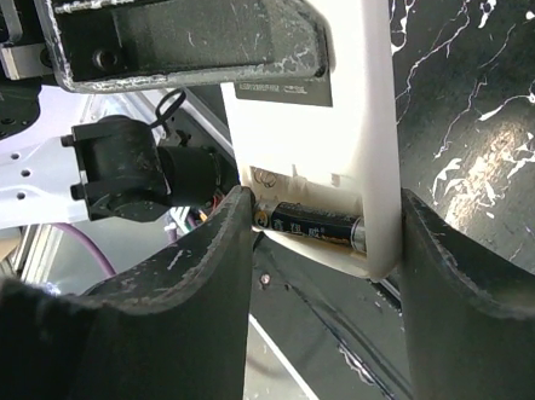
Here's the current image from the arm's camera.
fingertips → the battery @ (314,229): 23 millimeters.
